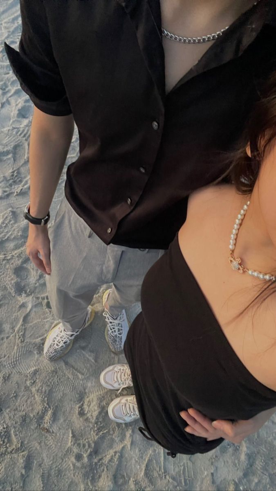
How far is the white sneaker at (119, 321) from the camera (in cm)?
155.4
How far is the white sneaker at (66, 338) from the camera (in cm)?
151.4
